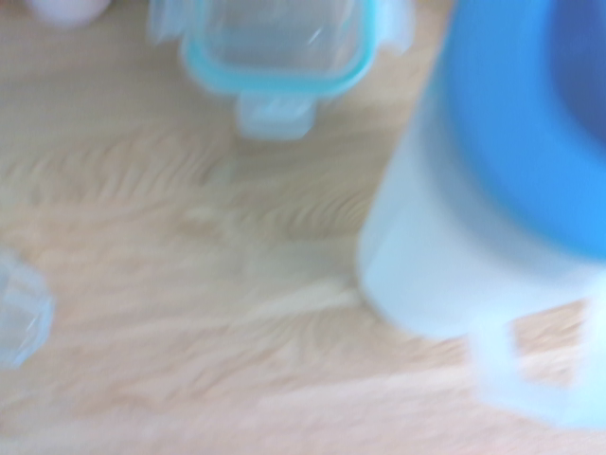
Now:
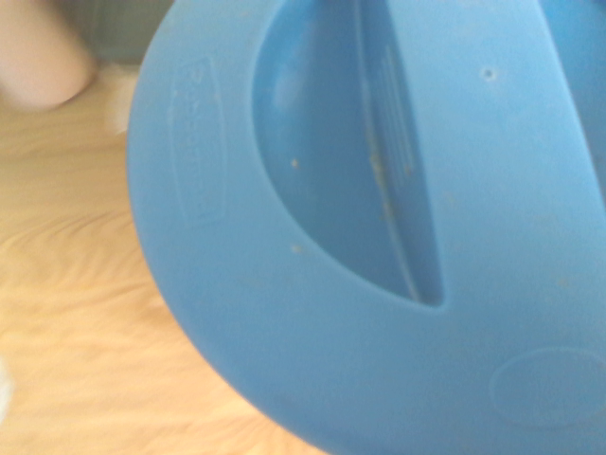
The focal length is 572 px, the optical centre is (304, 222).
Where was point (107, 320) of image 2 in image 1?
[144, 234]
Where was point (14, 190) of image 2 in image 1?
[42, 113]
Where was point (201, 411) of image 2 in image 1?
[239, 314]
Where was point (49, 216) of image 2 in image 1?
[79, 138]
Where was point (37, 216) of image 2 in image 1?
[67, 138]
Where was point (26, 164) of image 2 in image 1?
[52, 88]
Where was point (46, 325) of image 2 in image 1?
[85, 240]
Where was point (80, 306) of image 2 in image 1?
[117, 222]
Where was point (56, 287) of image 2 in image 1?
[92, 204]
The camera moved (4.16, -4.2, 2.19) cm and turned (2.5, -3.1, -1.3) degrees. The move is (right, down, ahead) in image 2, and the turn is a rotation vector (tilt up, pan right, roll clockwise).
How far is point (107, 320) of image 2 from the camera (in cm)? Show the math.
Match in image 1: (144, 234)
Lens distortion: small
Without the rotation = (144, 234) rotated by (-2.5, 3.1, 1.3) degrees = (176, 255)
Parallax in x = 176 − 107 = 69 px
Pixels from centre = 176 − 304 = -128 px
Depth = (focal length × move right − pixels from centre × move ahead) / parallax = (572 × 4.16 − (-128) × 2.19) / 69 = (2379.52 − (-280.32)) / 69 = 2659.84 / 69 = 38.5 cm
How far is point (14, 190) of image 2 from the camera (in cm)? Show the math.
Match in image 1: (42, 113)
Lens distortion: small
Without the rotation = (42, 113) rotated by (-2.5, 3.1, 1.3) degrees = (83, 135)
Parallax in x = 83 − 14 = 69 px
Pixels from centre = 83 − 304 = -221 px
Depth = (focal length × move right − pixels from centre × move ahead) / parallax = (572 × 4.16 − (-221) × 2.19) / 69 = (2379.52 − (-483.99)) / 69 = 2863.51 / 69 = 41.5 cm
